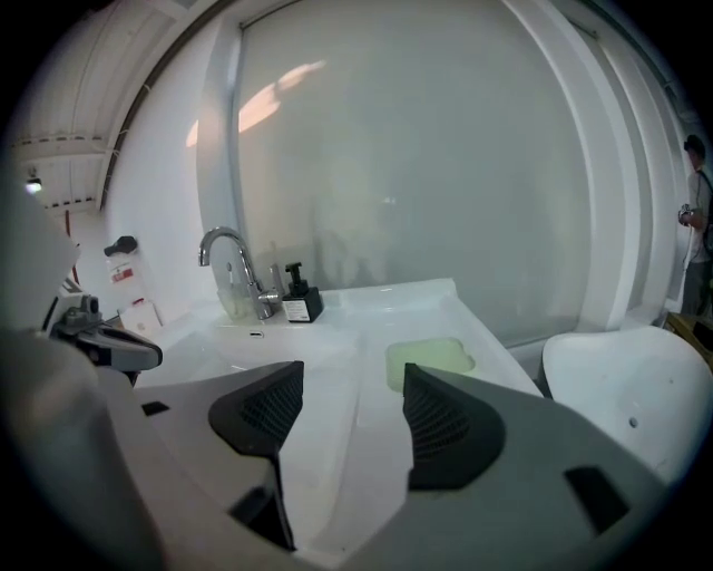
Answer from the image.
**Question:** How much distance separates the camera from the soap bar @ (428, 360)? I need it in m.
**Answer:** Approximately 0.224 m.

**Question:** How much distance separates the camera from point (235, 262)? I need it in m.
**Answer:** Approximately 0.610 m.

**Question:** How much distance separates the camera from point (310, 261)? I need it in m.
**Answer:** Approximately 0.580 m.

